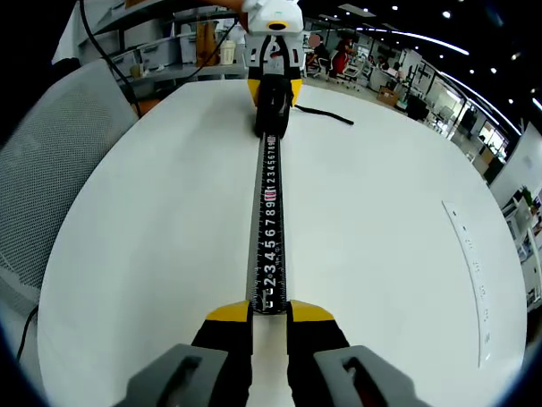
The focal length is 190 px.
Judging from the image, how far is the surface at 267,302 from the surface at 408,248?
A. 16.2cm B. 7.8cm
A
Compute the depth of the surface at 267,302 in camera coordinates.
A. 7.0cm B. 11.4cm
B
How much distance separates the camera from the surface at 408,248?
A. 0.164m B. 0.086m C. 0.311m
A
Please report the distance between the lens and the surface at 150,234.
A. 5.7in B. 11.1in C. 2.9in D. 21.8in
A
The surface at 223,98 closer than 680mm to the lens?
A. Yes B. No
A
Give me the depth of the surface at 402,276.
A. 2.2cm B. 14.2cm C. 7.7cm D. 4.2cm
B
